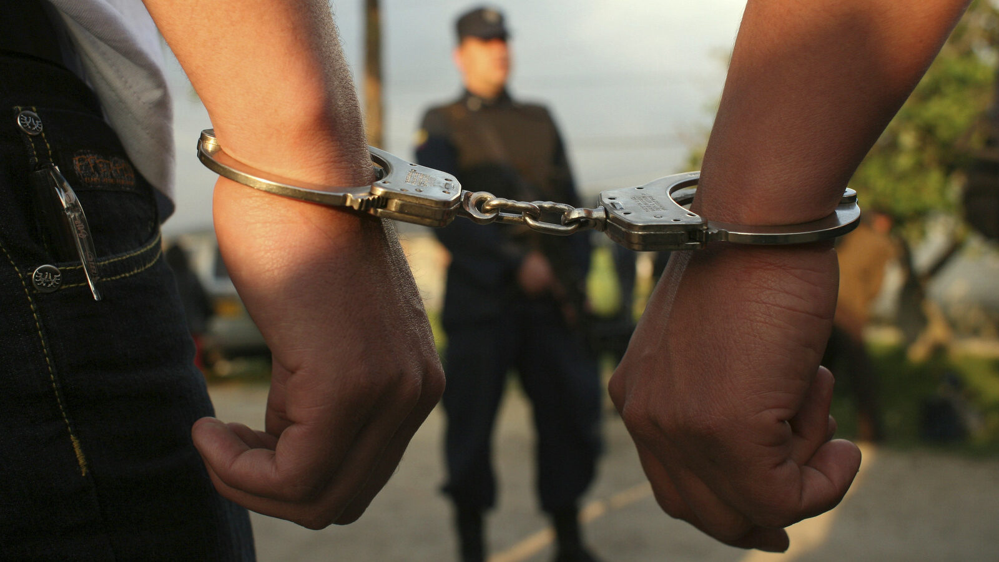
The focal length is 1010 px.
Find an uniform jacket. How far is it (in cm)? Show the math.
Position in the image: (507, 172)
Edges: (492, 100), (502, 310)
Size in the image = √((502 - 492)² + (310 - 100)²) = 210 px
Real size ≈ 68.4 cm
Distance from the camera = focal length · real size / size in the image = 1010 · 68.4 / 210 = 329.0 cm
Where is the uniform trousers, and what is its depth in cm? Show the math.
Position in the image: (544, 388)
Edges: (514, 298), (544, 510)
Size in the image = √((544 - 514)² + (510 - 298)²) = 214 px
Real size ≈ 64.7 cm
Distance from the camera = focal length · real size / size in the image = 1010 · 64.7 / 214 = 305.4 cm
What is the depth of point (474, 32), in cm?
342.3
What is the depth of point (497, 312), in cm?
307.3
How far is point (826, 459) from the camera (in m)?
1.198
